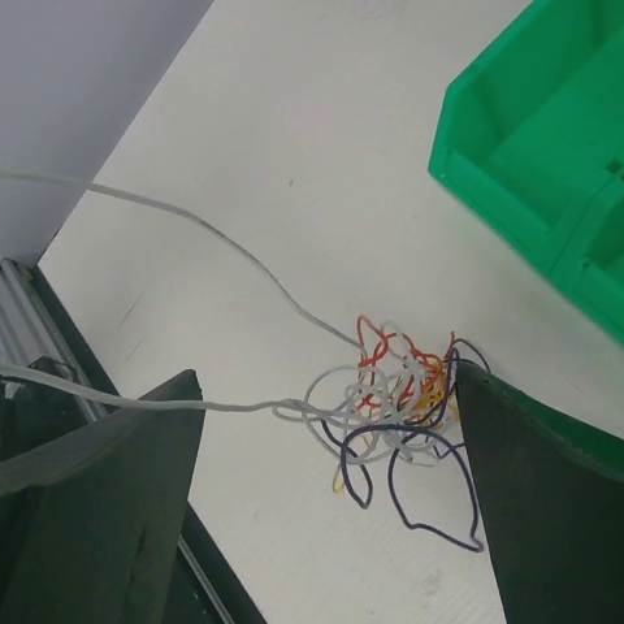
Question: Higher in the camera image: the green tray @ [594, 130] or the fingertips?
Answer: the green tray @ [594, 130]

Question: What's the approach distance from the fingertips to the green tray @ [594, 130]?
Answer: around 234 millimeters

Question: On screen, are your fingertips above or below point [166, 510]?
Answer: above

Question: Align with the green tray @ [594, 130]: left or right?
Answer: right

